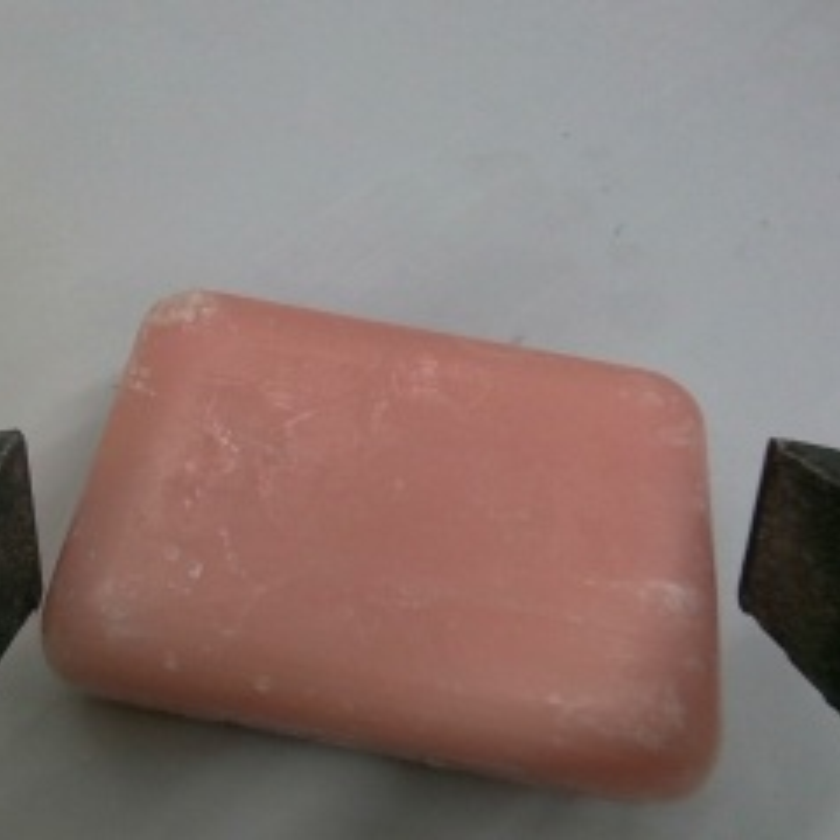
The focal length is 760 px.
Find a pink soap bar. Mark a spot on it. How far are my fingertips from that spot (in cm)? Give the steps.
Where the fingertips would meet: at (376, 470), depth ≈ 11.4 cm
Pink soap bar: at (386, 561), depth ≈ 8.5 cm
Ahead = object depth - fingertip depth = 8.5 - 11.4 = -2.9 cm
Right of the fingertips ≈ -0.1 cm
Down from the fingertips ≈ 0.8 cm
Straight-line distance = sqrt(ahead^2 + right^2 + down^2) = sqrt((-2.9)^2 + (-0.1)^2 + 0.8^2) = 3.0 cm
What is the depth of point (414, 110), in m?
0.161
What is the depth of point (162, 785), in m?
0.100
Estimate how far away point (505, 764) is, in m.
0.082
